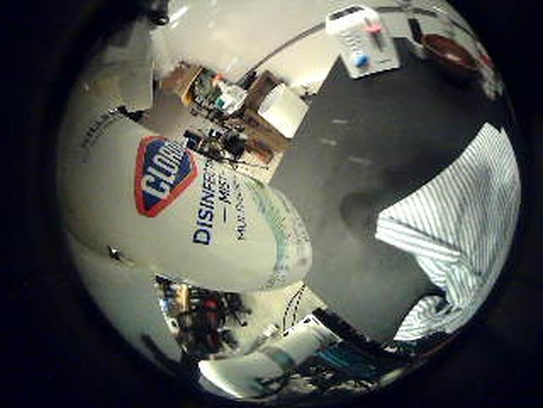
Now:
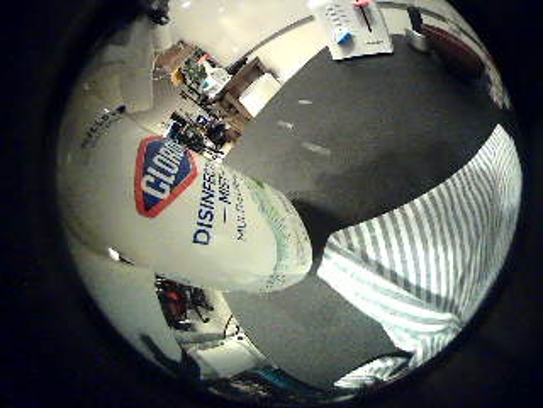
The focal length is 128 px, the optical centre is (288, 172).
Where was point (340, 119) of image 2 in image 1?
[371, 137]
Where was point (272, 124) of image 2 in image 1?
[315, 141]
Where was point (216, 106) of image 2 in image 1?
[235, 121]
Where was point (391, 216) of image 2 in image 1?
[410, 197]
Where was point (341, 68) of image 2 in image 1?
[359, 84]
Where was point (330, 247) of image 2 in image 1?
[381, 219]
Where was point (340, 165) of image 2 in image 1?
[377, 171]
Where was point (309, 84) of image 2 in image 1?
[337, 103]
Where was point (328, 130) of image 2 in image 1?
[364, 145]
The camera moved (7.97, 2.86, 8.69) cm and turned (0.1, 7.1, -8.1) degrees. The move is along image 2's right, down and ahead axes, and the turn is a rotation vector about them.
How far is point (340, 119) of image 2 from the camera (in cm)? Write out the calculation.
In image 1: (371, 137)
Lens distortion: too large to triangulate
Depth by eye ≈ 18.2 cm
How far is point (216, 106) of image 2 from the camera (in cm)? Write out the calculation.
In image 1: (235, 121)
Lens distortion: too large to triangulate
Depth by eye ≈ 86.7 cm
